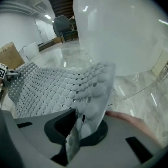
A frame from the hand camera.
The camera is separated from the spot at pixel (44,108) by 12.9 centimeters.
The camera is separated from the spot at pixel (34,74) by 27.4 centimeters.
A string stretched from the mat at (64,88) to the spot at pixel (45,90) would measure 10.1 centimeters.
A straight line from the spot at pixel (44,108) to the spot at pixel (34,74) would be 32.7 centimeters long.
